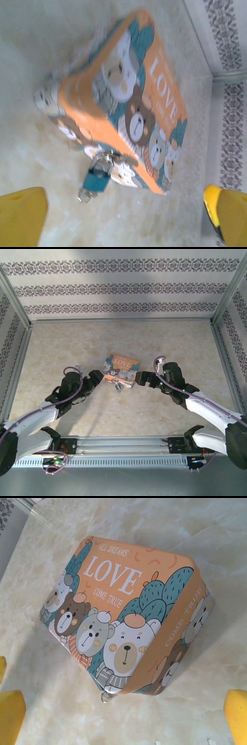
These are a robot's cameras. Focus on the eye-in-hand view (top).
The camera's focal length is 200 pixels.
**What is the lateral distance, with direction, from the gripper tips to the padlock @ 98,177 in inches?**
Left 1.4 inches.

**distance from camera to the padlock @ 98,177 in inches?**
8.3 inches.

